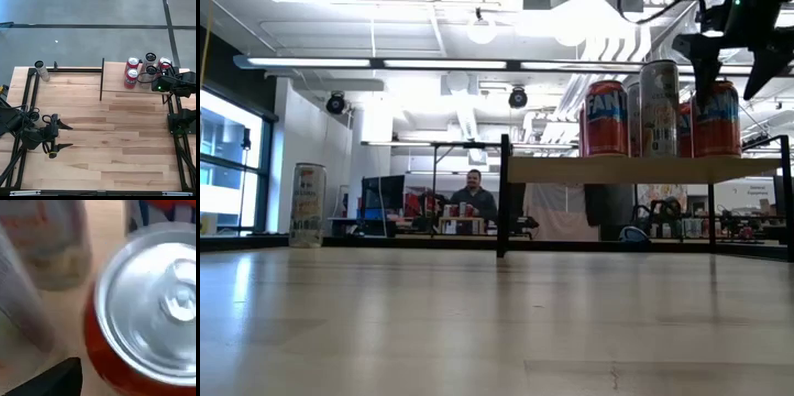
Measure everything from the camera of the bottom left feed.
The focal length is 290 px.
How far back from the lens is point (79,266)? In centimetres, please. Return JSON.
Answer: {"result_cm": 21.6}
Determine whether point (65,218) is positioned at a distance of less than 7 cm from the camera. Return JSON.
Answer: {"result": false}
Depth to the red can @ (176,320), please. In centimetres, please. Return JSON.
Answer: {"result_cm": 9.0}
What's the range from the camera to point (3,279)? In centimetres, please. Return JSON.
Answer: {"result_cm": 9.8}
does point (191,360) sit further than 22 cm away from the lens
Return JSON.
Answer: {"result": false}
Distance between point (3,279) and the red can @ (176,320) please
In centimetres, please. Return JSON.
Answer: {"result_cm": 5.5}
